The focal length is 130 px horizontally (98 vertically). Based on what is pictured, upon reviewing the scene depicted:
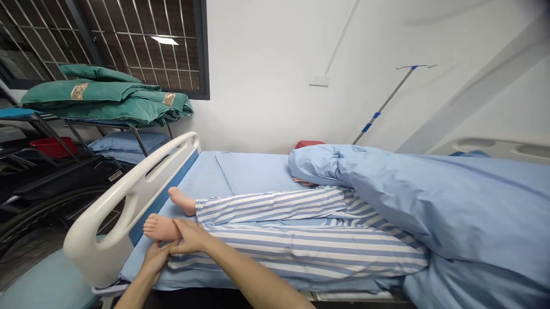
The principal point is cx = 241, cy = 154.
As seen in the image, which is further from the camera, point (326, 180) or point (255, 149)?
point (255, 149)

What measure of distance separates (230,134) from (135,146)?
89.1 cm

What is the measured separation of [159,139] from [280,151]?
1.32m

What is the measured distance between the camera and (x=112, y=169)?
1384mm

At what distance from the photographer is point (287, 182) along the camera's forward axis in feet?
2.60

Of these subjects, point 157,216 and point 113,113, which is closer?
point 157,216

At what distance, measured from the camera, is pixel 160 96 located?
963mm

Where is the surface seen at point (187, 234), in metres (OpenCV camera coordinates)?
(-0.143, 0.285, 0.356)

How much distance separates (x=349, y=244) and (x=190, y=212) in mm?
541

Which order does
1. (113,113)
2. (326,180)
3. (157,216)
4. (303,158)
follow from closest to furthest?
(157,216), (326,180), (303,158), (113,113)

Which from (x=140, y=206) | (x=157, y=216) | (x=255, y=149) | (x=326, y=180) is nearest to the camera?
(x=157, y=216)

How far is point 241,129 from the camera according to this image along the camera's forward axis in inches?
54.96

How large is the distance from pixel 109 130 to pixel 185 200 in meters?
1.79

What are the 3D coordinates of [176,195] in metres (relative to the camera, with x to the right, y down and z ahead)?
(-0.237, 0.203, 0.491)

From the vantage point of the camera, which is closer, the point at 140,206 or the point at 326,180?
the point at 140,206

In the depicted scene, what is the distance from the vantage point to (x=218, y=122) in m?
1.37

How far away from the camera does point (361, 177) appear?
0.49 metres

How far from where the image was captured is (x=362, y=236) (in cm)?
42.0

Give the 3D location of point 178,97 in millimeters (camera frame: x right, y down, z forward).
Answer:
(-493, -596, 1060)

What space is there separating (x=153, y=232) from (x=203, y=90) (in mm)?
1373

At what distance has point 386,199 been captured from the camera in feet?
1.42

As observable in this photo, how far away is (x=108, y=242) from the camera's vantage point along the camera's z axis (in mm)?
335

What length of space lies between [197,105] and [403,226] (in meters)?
1.60
